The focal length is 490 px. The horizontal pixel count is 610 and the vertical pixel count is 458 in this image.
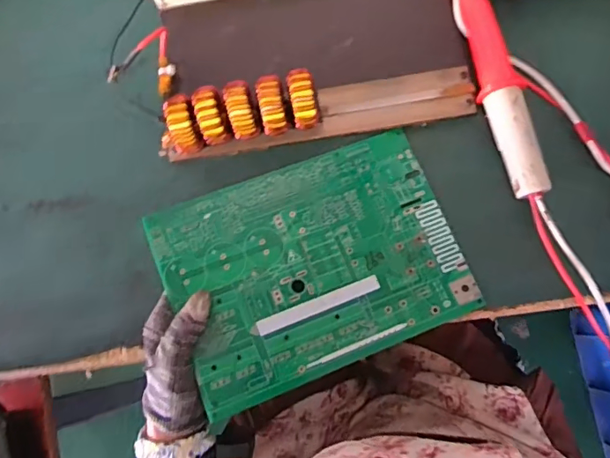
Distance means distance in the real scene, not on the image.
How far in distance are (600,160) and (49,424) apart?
58.7 centimetres

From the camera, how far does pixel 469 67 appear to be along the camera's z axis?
0.468 metres

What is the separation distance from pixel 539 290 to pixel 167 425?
1.107 ft

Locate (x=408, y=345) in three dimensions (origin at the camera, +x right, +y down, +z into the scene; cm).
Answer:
(12.1, 13.7, 57.7)

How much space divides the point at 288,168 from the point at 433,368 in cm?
28.4

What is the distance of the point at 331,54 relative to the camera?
487 millimetres

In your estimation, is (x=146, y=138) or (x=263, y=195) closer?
(x=263, y=195)

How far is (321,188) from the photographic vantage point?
0.452 meters

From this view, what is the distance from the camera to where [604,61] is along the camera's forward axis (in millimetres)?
494

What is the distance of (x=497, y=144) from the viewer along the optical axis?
44.8 centimetres

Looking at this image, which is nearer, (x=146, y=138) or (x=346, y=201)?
(x=346, y=201)

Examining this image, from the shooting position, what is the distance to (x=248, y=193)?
444 millimetres

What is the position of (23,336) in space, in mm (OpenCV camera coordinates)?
(-264, 100, 461)

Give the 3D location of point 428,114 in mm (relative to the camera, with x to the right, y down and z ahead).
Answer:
(118, -109, 470)

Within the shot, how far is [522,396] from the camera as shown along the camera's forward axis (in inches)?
20.45

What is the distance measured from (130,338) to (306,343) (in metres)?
0.173

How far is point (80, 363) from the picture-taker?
45.7 cm

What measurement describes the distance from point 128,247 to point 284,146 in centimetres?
18.2

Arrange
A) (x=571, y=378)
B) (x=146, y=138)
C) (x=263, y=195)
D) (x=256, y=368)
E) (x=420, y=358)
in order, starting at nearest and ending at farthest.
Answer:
1. (x=256, y=368)
2. (x=263, y=195)
3. (x=146, y=138)
4. (x=420, y=358)
5. (x=571, y=378)

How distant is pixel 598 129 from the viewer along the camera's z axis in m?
0.507

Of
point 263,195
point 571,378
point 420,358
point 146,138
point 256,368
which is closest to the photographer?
point 256,368

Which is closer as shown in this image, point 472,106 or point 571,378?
point 472,106

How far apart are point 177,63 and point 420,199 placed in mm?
279
